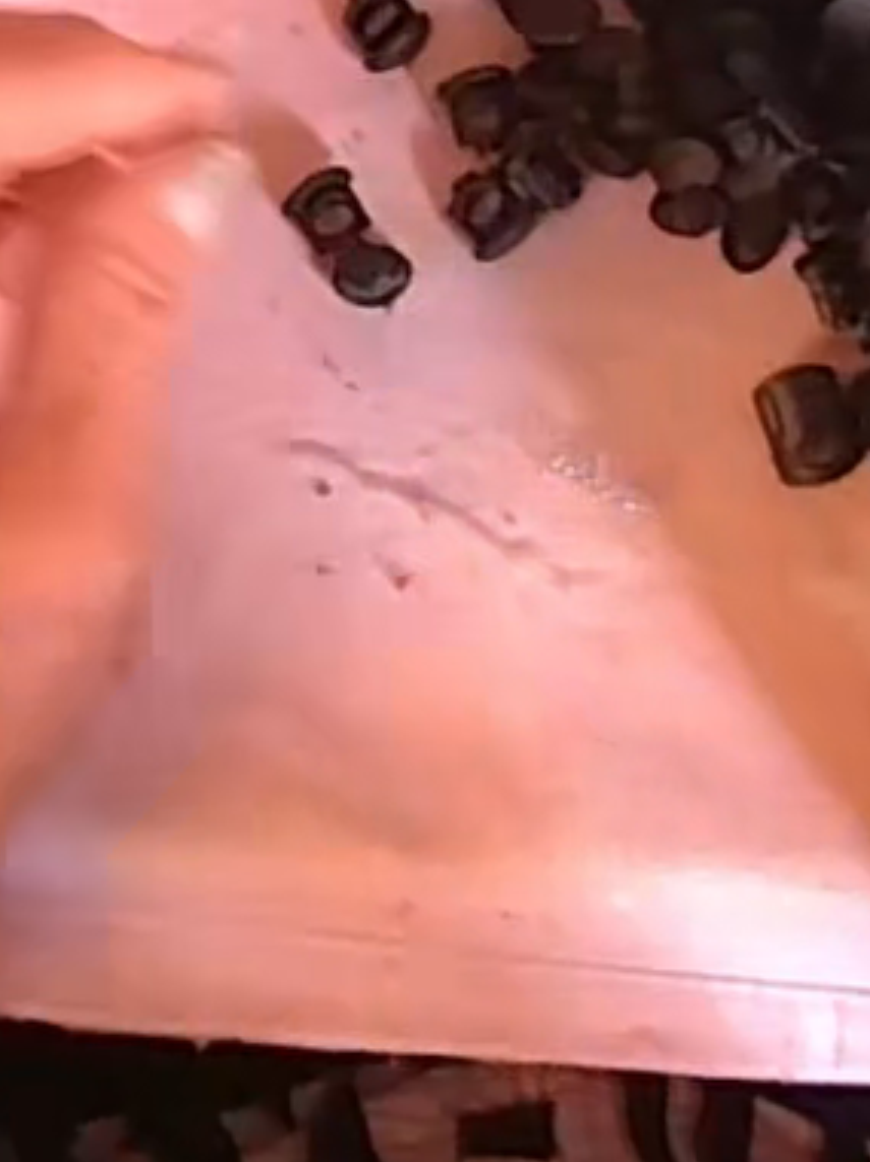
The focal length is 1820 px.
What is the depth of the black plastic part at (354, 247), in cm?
30.3
